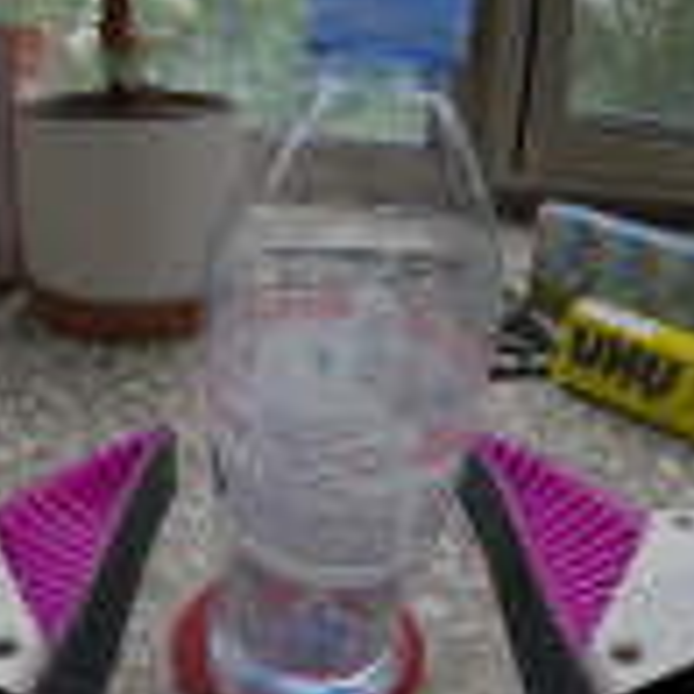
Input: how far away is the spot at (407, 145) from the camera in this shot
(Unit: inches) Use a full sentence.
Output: The spot at (407, 145) lies at roughly 3.8 in from the camera.
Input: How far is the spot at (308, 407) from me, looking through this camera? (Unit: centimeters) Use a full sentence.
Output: From where the picture was taken, the spot at (308, 407) is about 10.8 cm away.
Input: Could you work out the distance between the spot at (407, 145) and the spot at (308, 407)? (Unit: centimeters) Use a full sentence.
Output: The vector from the spot at (407, 145) to the spot at (308, 407) has a length of 4.8 cm.
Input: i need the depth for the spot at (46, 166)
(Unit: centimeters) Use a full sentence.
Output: The camera sees the spot at (46, 166) at a depth of 34.2 cm.
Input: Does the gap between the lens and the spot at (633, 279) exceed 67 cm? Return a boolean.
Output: false
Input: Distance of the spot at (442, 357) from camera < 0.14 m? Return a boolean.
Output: true
